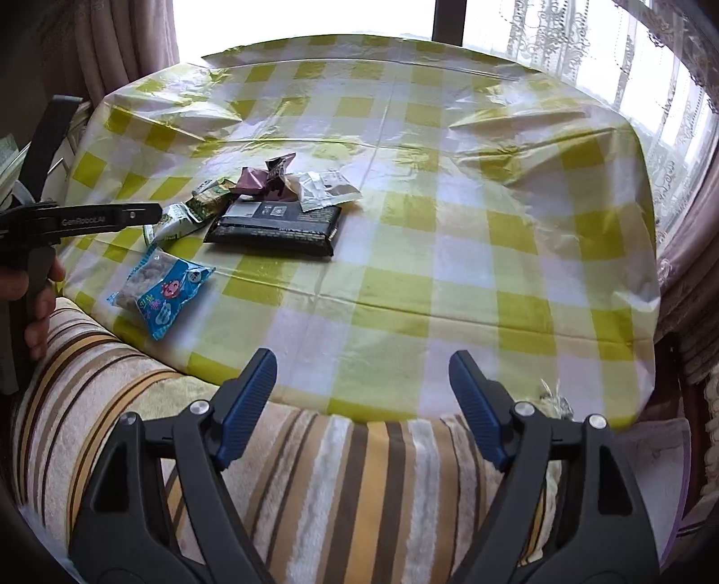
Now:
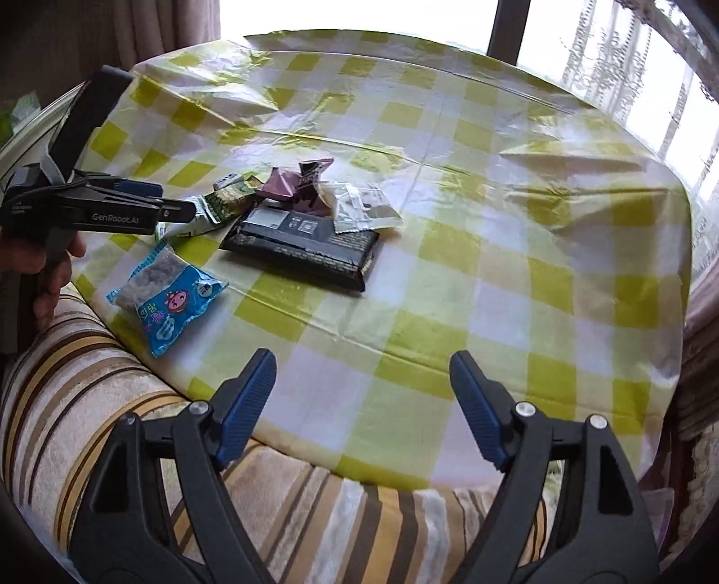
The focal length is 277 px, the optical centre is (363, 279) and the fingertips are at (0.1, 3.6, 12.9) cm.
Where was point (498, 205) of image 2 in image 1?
[452, 171]
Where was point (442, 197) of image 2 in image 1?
[398, 172]
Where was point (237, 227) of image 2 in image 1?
[217, 221]
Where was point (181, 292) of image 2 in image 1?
[174, 281]
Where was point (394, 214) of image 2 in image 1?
[353, 190]
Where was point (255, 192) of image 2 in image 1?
[230, 191]
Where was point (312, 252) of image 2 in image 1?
[284, 229]
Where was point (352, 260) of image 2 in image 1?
[320, 230]
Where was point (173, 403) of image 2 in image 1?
[174, 376]
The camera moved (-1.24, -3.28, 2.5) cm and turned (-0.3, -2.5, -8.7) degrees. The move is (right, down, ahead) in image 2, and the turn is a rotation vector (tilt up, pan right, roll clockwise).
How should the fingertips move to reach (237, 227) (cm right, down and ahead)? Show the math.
Same point in image 1: (217, 221)
Lens distortion: too large to triangulate
Depth ≈ 22.4 cm
Right of the camera ≈ -11.1 cm
Down from the camera ≈ -4.7 cm
Offset = (right, down, depth) − fingertips = (-11.1, -4.7, 22.4) − (0.1, 3.6, 12.9) = (-11.2, -8.3, 9.5) cm
Would the fingertips close on that exact spot? no
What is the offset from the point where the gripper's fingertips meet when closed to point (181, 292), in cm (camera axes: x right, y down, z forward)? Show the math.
Same point in image 1: (174, 281)
Lens distortion: too large to triangulate
Depth ≈ 17.7 cm
Right of the camera ≈ -13.8 cm
Down from the camera ≈ 0.9 cm
Offset = (right, down, depth) − fingertips = (-13.8, 0.9, 17.7) − (0.1, 3.6, 12.9) = (-13.9, -2.7, 4.8) cm
Would the fingertips close on that exact spot? no
